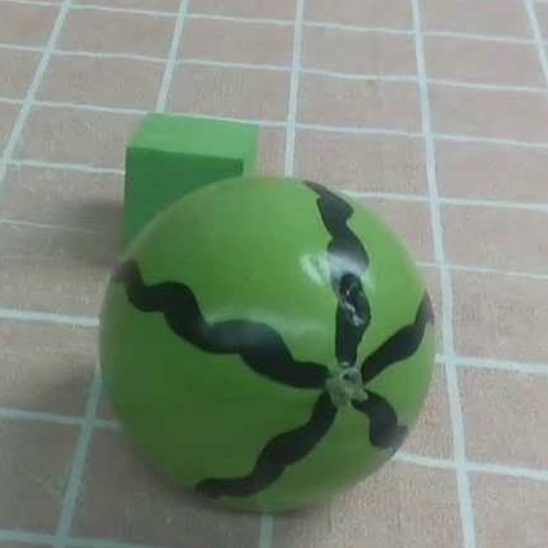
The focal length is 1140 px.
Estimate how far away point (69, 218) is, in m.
0.369
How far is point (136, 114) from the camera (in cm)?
41.6
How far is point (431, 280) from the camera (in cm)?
35.1
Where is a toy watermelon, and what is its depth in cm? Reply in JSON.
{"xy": [267, 304], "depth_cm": 23.3}
